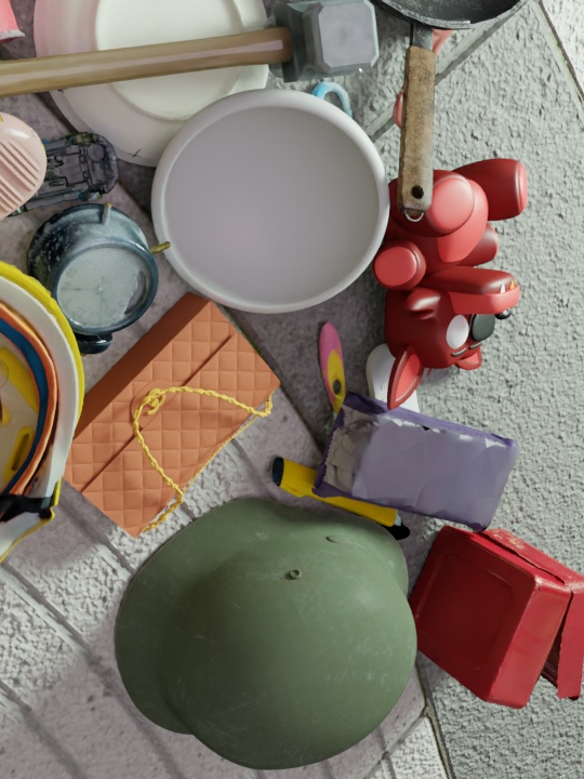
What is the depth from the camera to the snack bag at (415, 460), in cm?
89.6
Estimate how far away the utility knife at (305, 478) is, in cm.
89.7
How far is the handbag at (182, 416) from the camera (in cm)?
78.2
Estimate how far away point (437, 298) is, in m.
0.786
